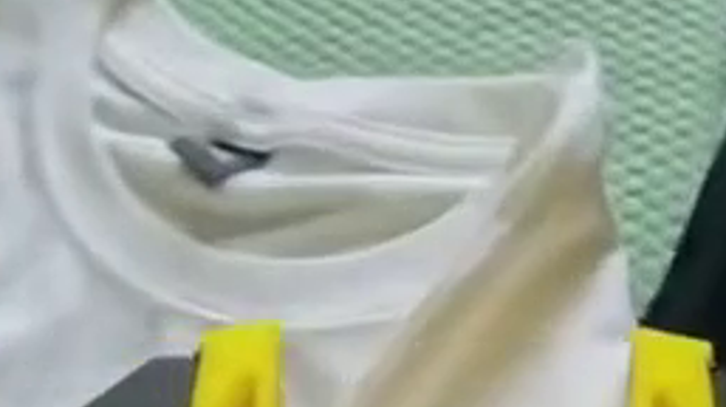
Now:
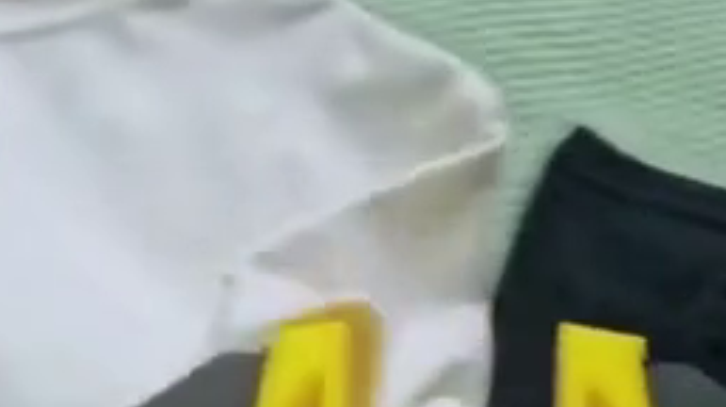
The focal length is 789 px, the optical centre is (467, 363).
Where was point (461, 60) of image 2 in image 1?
out of view
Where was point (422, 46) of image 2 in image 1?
out of view
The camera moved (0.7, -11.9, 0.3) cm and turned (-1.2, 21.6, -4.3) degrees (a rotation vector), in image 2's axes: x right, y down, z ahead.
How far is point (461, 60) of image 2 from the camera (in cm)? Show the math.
Match in image 1: out of view, so can't triangulate
Estimated depth ≈ 29.4 cm
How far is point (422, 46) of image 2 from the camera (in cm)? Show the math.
Match in image 1: out of view, so can't triangulate
Estimated depth ≈ 28.6 cm
